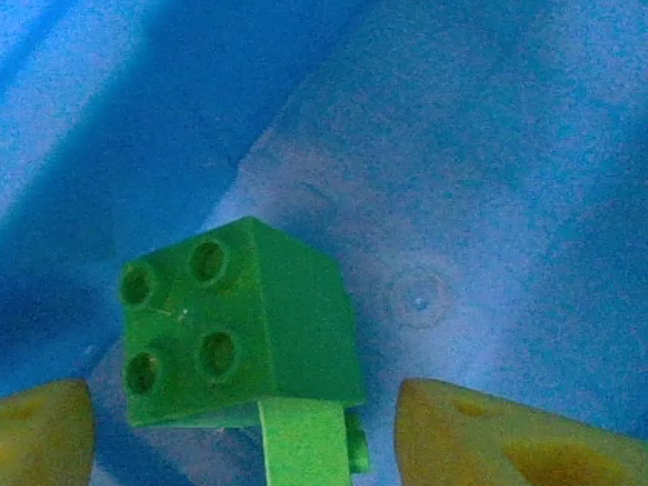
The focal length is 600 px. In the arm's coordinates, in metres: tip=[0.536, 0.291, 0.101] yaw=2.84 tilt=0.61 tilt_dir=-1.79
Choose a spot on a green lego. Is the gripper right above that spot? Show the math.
Green lego: at (233, 342)
Spot straight below the gripper: (245, 402)
Error right in the image: about -0.002 m
Error up in the image: about 0.010 m
Image right, in the arm's axes = (cos(yaw), sin(yaw)) = (cos(2.84), sin(2.84)) = (-0.955, 0.297)
Image up, in the arm's axes = (-sin(yaw), cos(yaw)) = (-0.297, -0.955)
Move = error right * image right + error up * image up = -0.002 * (-0.955, 0.297) + 0.010 * (-0.297, -0.955) = (-0.001, -0.010) m
Goal = tip + move = (0.536, 0.291) + (-0.001, -0.010) = (0.535, 0.281) m
Distance to move = sqrt((-0.001)^2 + (-0.010)^2) = 0.010 m
Lined up (within 0.02 m)? 0.010 < 0.02, so yes
